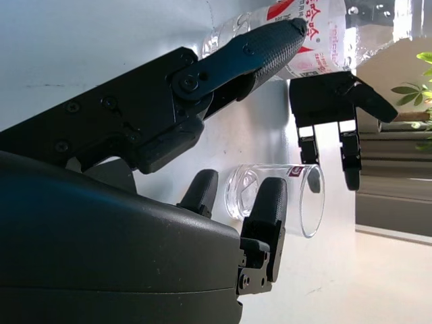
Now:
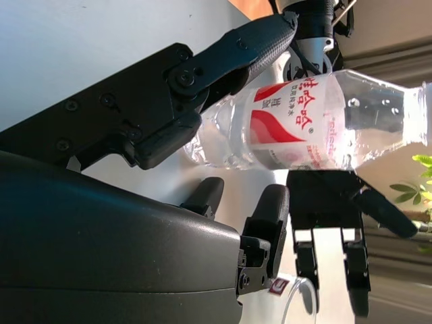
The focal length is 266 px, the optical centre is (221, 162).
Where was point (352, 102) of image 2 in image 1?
[351, 11]
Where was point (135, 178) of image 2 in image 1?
hidden
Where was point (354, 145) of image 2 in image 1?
[353, 48]
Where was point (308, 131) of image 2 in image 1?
[316, 41]
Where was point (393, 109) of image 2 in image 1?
[385, 12]
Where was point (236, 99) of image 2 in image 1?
[250, 20]
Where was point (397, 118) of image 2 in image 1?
[388, 19]
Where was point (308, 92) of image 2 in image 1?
[314, 5]
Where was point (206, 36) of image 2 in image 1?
out of view
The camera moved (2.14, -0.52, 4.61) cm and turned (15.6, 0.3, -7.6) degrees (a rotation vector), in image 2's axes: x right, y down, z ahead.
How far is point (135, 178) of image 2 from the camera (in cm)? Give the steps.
Same point in image 1: hidden, so can't triangulate
Depth by eye ~ 16.7 cm
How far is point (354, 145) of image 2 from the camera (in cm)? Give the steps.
Same point in image 1: (353, 48)
Lens distortion: small
With the camera's turn undone = (353, 48) rotated by (-15.6, -0.3, 7.6) degrees = (351, 143)
Disparity in x = 351 - 354 = -3 px, too small to triangulate
Depth by eye ~ 14.2 cm
